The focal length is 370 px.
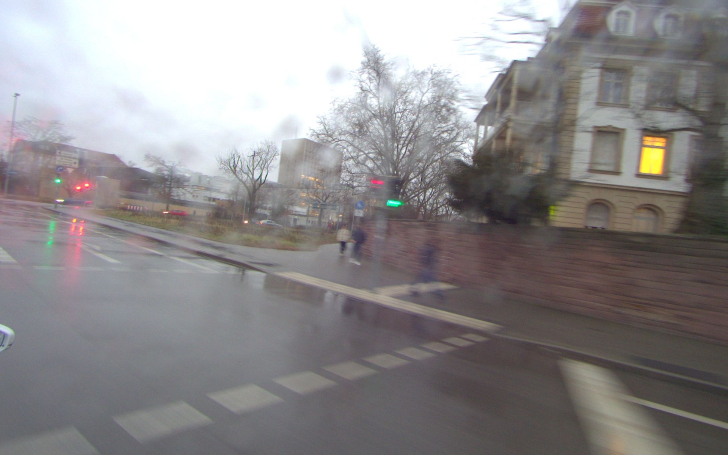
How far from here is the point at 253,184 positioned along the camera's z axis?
4732 cm

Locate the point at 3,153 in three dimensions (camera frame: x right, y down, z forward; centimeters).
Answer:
(-3118, -698, 3220)

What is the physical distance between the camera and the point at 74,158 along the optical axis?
1390 inches

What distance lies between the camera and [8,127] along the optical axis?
32.2 m

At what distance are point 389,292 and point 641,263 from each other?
657cm

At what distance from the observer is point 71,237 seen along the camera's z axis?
35688 millimetres

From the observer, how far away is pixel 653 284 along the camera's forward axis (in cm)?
943

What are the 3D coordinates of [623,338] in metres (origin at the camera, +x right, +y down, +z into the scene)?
(5.51, 2.07, 7.99)

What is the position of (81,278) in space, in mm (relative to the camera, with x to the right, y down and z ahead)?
(-5465, 763, 7191)

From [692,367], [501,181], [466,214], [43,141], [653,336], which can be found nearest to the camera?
[692,367]

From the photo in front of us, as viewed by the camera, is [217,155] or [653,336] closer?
[653,336]

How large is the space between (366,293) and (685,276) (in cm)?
781

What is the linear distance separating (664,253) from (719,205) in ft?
5.52

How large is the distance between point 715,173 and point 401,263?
11137 mm

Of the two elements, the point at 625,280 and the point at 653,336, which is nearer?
the point at 653,336

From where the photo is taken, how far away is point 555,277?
1117cm

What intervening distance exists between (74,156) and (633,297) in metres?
43.8

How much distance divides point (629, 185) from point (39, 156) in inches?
1886

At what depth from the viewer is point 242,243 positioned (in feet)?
64.2

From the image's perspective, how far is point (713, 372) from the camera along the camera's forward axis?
6260 mm

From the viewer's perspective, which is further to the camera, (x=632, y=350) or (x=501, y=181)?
(x=501, y=181)

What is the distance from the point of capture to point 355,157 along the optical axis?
1372 inches

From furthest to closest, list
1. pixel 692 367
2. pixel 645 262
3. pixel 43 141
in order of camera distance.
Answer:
pixel 43 141
pixel 645 262
pixel 692 367
